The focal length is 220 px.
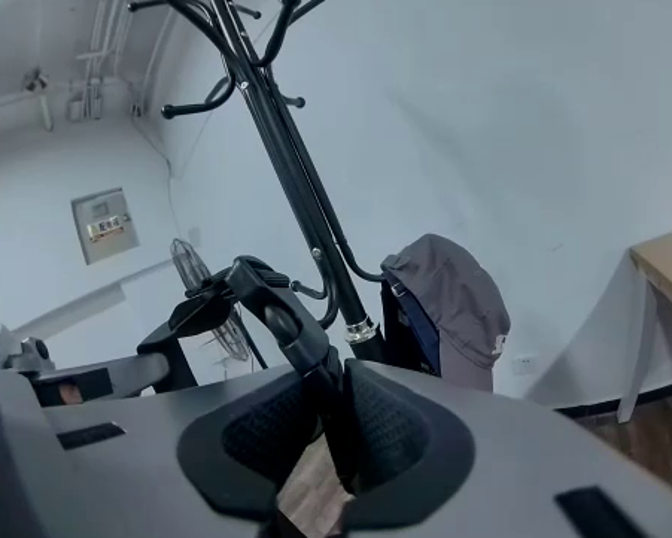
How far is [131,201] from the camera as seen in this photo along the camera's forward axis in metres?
1.563

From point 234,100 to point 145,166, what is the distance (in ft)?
4.653

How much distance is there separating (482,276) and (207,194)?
1811 millimetres

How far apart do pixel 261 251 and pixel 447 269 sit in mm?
1273

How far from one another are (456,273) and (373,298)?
759mm

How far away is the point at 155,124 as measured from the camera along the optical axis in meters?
1.680

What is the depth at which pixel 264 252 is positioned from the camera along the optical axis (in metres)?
1.375

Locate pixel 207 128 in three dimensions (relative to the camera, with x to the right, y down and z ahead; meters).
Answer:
(-0.900, -0.972, 1.272)

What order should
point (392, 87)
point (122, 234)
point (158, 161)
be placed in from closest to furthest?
point (392, 87) → point (122, 234) → point (158, 161)

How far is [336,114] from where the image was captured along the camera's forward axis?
768mm

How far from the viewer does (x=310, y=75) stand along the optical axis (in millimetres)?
748

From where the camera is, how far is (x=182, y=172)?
1.656 meters

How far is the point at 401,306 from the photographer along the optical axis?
0.298m

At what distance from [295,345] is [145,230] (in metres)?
2.312

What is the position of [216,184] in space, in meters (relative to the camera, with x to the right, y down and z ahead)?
(-0.850, -0.596, 1.418)

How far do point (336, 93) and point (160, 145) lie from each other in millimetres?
2169

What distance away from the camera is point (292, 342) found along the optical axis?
0.095 m

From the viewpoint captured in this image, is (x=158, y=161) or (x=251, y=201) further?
(x=158, y=161)

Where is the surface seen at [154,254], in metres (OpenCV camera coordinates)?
(-1.610, -0.105, 1.667)

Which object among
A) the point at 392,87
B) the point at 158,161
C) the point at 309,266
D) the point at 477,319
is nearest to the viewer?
the point at 477,319

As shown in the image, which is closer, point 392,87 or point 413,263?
point 413,263

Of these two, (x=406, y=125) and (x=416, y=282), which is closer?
(x=416, y=282)

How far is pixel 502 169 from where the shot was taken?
0.560 m
